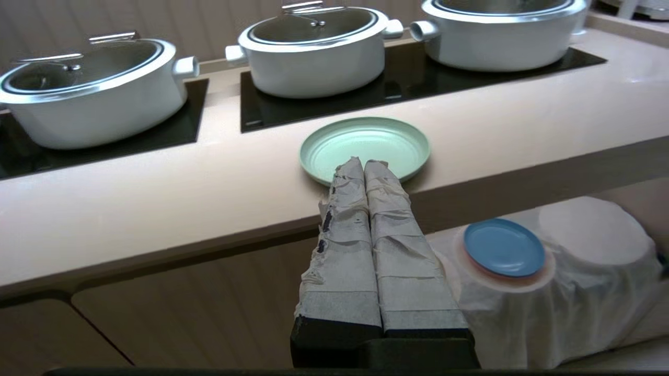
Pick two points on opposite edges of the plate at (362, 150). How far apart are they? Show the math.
Physical size ≈ 20.2 cm
Opposite edges: (299, 154), (429, 146)
Apparent size = √((429 − 299)² + (154 − 146)²) = 130 px
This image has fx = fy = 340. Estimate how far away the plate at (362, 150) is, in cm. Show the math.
Depth = focal length × physical size / apparent size = 340 × 20.2 / 130 = 52.8 cm
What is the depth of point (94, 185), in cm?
56.8
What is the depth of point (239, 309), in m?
0.519
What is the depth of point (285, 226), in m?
0.449
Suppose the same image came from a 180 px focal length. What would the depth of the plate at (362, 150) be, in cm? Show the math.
Depth = focal length × physical size / apparent size = 180 × 20.2 / 130 = 28.0 cm
